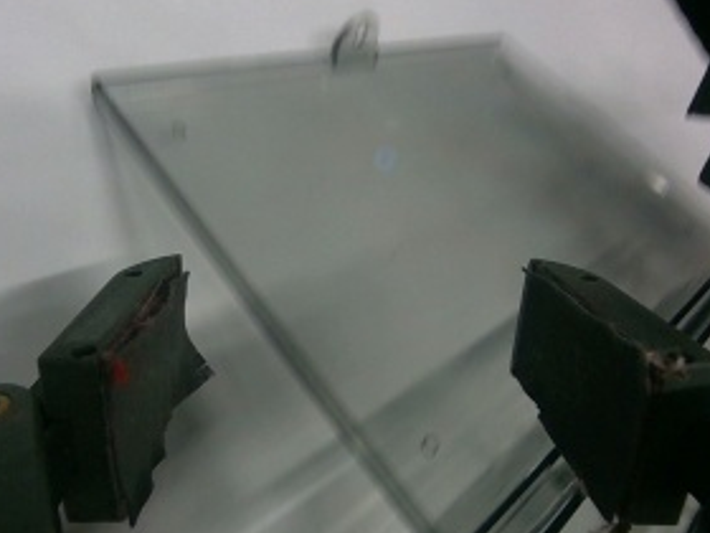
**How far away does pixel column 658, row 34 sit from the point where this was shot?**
Roughly 0.383 metres from the viewpoint.

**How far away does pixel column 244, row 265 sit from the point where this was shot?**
Roughly 0.134 metres from the viewpoint.

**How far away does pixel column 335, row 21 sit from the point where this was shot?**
Roughly 0.190 metres from the viewpoint.

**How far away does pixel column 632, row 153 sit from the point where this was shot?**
Roughly 0.289 metres from the viewpoint.

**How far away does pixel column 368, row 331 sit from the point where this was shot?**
Roughly 0.149 metres from the viewpoint.

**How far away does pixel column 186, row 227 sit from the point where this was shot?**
Roughly 0.128 metres from the viewpoint.

